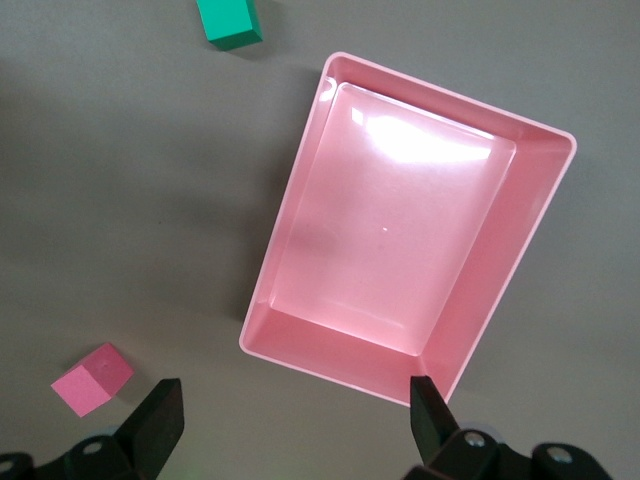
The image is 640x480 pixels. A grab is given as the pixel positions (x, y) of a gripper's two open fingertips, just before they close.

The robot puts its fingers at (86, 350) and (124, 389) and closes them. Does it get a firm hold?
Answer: Yes

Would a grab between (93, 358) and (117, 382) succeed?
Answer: No

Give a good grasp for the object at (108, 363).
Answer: [[68, 359], [109, 403]]

